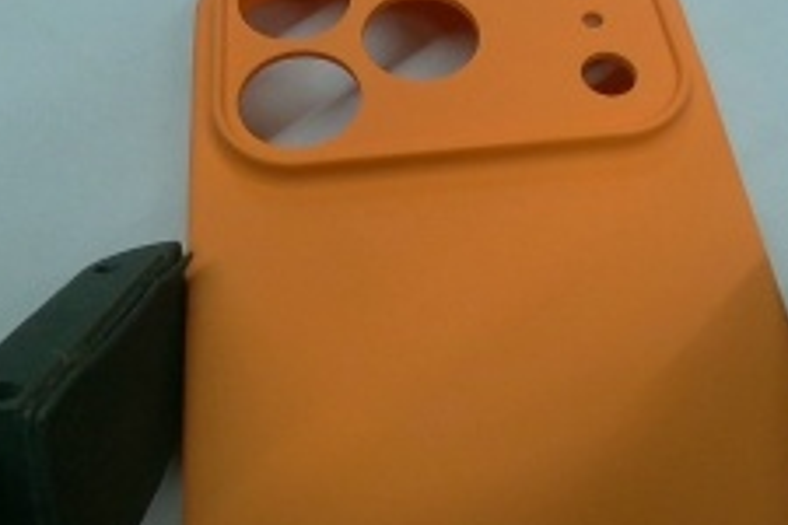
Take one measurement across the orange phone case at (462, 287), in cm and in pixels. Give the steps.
True size ≈ 6.6 cm
Opposite edges: (195, 289), (773, 286)
Apparent size = √((773 - 195)² + (289 - 286)²) = 578 px
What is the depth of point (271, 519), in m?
0.08
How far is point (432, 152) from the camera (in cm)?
9.2
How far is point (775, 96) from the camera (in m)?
0.12
